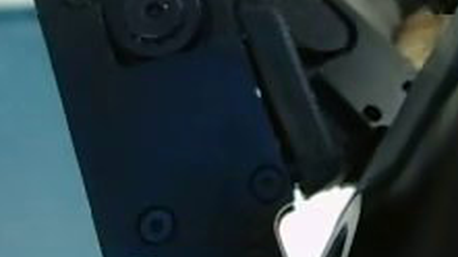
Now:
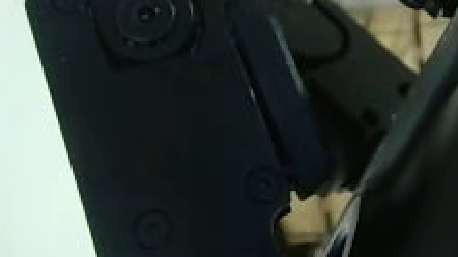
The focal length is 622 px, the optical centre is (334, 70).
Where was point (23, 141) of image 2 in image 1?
hidden
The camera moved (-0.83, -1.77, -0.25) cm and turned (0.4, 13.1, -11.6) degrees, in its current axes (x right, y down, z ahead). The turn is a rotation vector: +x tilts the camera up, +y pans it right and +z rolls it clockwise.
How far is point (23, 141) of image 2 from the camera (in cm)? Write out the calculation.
In image 1: hidden, so can't triangulate
Depth by eye ≈ 36.2 cm
